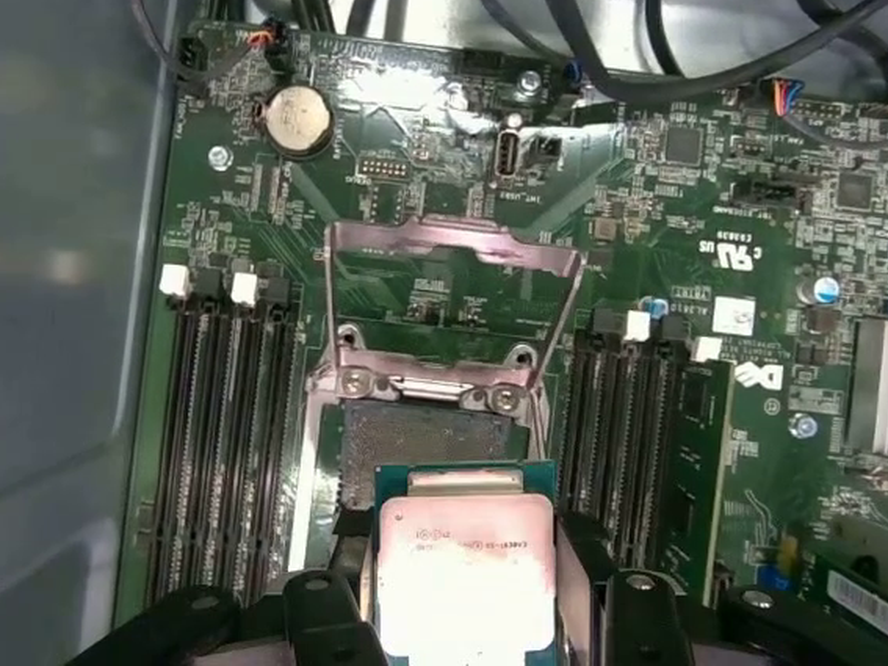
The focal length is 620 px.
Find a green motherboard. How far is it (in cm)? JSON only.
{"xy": [688, 220], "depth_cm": 20.0}
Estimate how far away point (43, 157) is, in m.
0.136
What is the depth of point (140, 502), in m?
0.194
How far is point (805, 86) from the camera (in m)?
0.212
